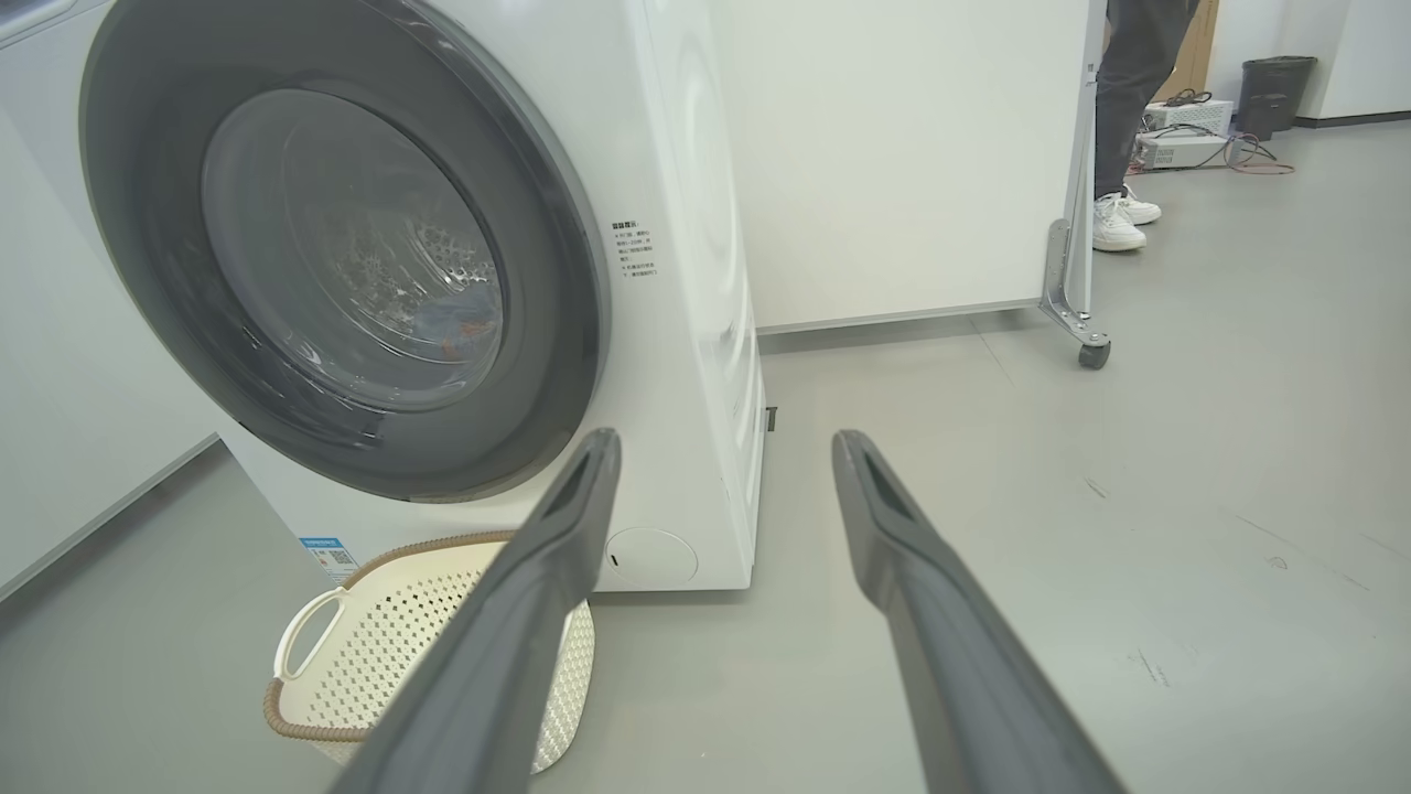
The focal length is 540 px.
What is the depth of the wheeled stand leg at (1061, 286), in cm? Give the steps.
Actual span: about 25.8 cm
Endpoints: (1047, 243), (1089, 367)
Span in the image = sqrt((1089 - 1047)^2 + (367 - 243)^2) = 131 px
Depth = focal length * actual span / span in the image = 540 * 25.8 / 131 = 106.4 cm
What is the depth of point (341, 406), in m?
0.562
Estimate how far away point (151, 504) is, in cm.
118.0
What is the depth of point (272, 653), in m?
0.742
